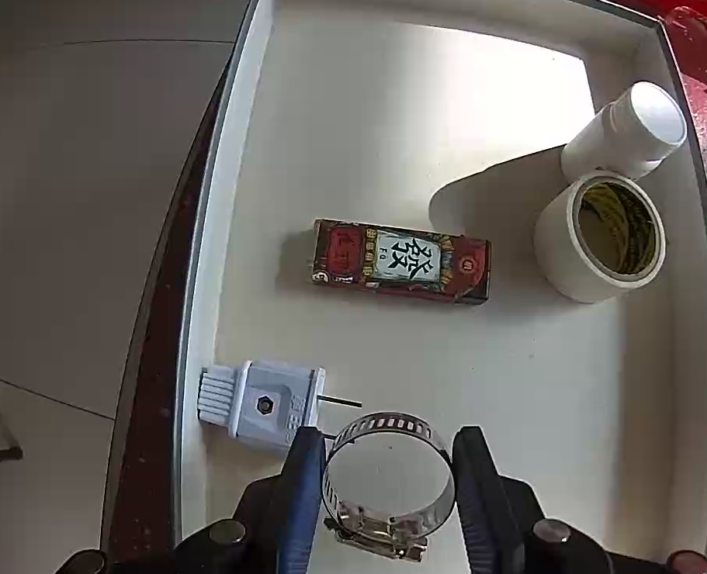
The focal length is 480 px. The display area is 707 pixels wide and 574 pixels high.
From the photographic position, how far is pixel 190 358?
0.485 feet

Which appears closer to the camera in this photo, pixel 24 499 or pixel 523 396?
pixel 523 396

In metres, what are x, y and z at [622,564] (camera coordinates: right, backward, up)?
(0.047, -0.064, -0.049)

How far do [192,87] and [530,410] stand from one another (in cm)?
88.3

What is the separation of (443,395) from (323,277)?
6.3 cm

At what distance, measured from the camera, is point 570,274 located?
166mm

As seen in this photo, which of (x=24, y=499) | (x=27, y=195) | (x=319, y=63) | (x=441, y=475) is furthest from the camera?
(x=27, y=195)

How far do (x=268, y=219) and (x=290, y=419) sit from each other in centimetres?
8.1

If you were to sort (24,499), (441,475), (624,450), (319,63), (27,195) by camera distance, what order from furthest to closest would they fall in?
(27,195), (24,499), (319,63), (624,450), (441,475)

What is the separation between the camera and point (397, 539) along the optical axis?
115 millimetres

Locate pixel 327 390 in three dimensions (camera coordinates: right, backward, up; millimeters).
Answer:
(-10, -173, -38)

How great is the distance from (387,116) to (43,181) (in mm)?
872

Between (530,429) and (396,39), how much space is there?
0.19 m

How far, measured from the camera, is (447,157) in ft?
0.65

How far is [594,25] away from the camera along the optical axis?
7.97 inches

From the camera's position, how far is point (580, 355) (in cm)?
17.9

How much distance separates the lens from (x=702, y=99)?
0.734 feet

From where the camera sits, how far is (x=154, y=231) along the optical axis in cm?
76.7

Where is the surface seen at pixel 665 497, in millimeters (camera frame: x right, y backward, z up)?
(139, -164, -93)

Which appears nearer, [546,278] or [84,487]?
[546,278]

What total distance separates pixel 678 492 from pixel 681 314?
3.18 inches

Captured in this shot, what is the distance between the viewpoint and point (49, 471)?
66.4 centimetres

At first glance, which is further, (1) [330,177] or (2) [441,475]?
(1) [330,177]
